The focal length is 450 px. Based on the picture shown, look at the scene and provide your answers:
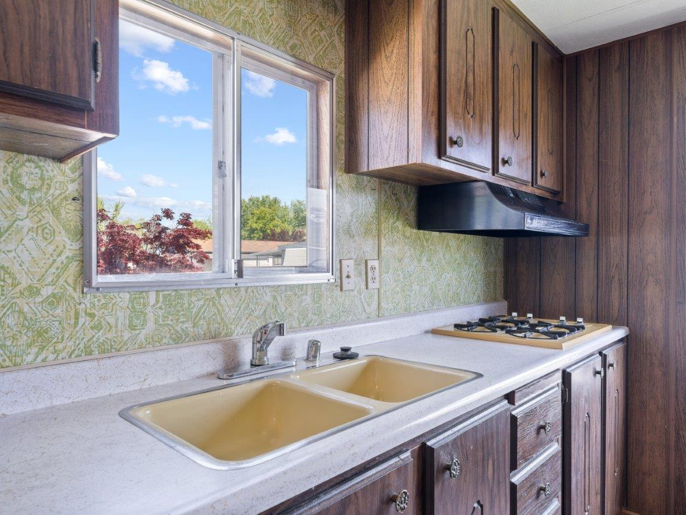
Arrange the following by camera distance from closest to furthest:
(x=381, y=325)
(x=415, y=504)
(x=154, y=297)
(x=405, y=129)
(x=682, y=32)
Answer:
(x=415, y=504), (x=154, y=297), (x=405, y=129), (x=381, y=325), (x=682, y=32)

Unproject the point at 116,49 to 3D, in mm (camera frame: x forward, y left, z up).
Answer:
(811, 404, 370)

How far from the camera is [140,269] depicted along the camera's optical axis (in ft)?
3.94

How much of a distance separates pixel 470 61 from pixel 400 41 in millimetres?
314

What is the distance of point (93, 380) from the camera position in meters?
1.03

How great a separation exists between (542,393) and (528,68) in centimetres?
144

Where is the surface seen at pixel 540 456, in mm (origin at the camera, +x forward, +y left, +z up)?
(1430, -625, -630)

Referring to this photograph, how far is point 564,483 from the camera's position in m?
1.60

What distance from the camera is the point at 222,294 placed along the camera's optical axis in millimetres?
1310

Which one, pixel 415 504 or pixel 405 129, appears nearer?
pixel 415 504

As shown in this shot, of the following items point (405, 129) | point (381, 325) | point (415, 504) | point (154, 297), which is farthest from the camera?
point (381, 325)

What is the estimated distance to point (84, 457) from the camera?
28.7 inches

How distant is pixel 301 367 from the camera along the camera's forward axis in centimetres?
133

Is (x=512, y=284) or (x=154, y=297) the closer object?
(x=154, y=297)

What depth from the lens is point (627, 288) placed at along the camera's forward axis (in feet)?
7.32

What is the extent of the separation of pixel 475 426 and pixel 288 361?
1.80 feet

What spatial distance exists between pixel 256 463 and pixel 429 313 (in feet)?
4.70

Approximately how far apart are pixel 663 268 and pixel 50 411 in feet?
8.02

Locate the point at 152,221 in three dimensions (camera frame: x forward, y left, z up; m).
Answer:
(1.24, 0.52, 0.10)

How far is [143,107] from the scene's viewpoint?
1236mm

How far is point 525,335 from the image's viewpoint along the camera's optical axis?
1788 mm

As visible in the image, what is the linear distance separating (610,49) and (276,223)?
199cm

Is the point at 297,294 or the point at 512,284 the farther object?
the point at 512,284
